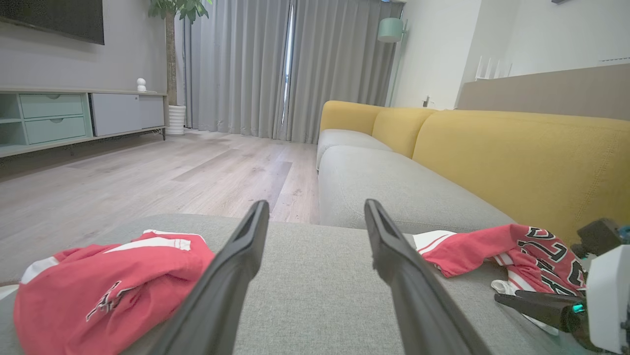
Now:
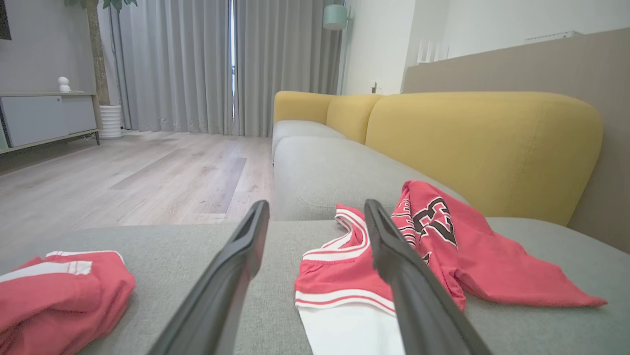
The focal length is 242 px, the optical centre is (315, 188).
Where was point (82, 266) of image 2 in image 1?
[183, 243]
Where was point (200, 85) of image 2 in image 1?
[255, 91]
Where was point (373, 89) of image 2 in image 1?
[424, 103]
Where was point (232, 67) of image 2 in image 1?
[286, 76]
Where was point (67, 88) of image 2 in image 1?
[143, 89]
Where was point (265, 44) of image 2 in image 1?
[319, 55]
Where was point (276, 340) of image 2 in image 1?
[337, 330]
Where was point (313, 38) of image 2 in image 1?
[366, 50]
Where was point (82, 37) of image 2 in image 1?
[159, 44]
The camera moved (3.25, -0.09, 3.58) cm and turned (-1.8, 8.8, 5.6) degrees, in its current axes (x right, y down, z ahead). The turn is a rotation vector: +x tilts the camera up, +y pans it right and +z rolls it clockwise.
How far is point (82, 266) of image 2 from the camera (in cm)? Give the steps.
Same point in image 1: (183, 243)
Lens distortion: too large to triangulate
Depth ≈ 21.0 cm
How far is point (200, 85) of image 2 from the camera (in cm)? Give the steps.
Same point in image 1: (255, 91)
Lens distortion: small
Without the rotation = (255, 91) rotated by (1.8, -8.8, -5.6) degrees = (202, 85)
Disparity in x = 202 - 200 = 2 px, too small to triangulate
Depth ≈ 319.0 cm
